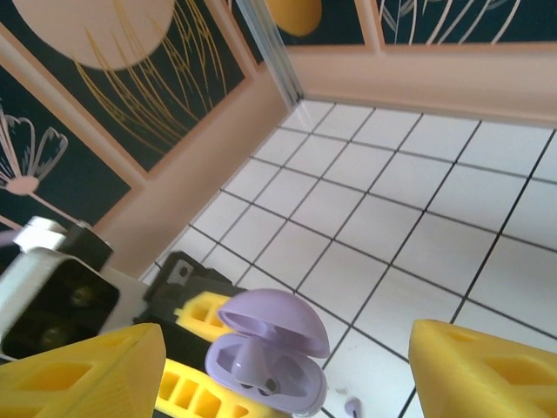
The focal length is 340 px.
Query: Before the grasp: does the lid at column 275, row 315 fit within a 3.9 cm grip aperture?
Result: yes
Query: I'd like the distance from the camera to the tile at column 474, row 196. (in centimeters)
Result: approximately 48.3 cm
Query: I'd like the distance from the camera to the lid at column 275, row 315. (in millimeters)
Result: approximately 128 mm
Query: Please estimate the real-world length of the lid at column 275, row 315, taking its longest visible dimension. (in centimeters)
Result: approximately 4.0 cm
